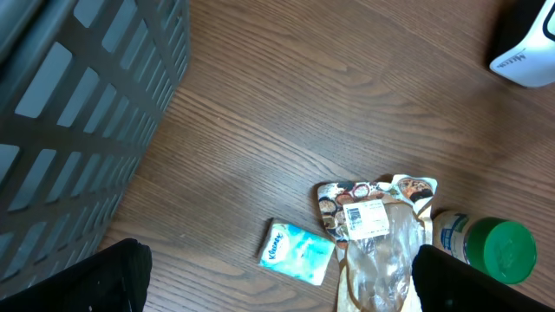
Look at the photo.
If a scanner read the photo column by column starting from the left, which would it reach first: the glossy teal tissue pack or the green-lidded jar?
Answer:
the glossy teal tissue pack
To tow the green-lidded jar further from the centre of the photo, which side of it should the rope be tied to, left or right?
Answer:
right
